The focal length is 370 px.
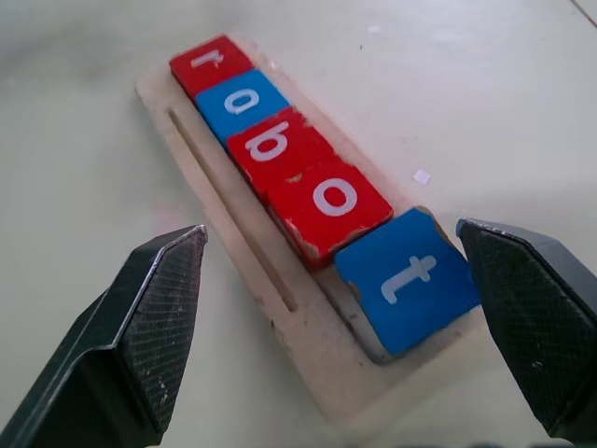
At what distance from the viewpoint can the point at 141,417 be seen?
0.063 meters

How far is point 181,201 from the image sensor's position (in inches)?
5.46

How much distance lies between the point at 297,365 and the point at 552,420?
0.057 metres

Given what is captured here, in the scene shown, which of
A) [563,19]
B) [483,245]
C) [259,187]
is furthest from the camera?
[563,19]

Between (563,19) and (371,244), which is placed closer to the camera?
(371,244)

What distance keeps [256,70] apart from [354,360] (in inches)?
4.90

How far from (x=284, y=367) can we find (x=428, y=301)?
0.141ft

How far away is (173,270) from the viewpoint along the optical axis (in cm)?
7.8

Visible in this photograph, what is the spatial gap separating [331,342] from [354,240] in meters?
0.030

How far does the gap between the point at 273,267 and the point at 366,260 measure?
0.097ft

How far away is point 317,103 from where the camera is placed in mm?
164

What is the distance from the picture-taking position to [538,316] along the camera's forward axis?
0.225 ft

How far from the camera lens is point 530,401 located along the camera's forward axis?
0.237 feet

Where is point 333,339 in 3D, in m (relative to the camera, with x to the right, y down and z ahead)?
(0.011, 0.032, 0.101)

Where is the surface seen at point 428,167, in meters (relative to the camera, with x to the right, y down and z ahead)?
(0.051, -0.021, 0.139)

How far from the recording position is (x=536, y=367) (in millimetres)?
70

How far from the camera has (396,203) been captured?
0.118 meters

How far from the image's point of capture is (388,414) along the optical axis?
0.092 m

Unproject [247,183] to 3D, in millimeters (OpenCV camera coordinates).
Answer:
(-17, -14, 133)

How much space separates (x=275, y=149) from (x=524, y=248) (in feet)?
0.280

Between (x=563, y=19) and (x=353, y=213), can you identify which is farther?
(x=563, y=19)

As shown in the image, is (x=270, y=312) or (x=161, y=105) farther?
(x=161, y=105)

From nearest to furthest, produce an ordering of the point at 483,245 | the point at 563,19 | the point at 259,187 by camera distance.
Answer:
1. the point at 483,245
2. the point at 259,187
3. the point at 563,19
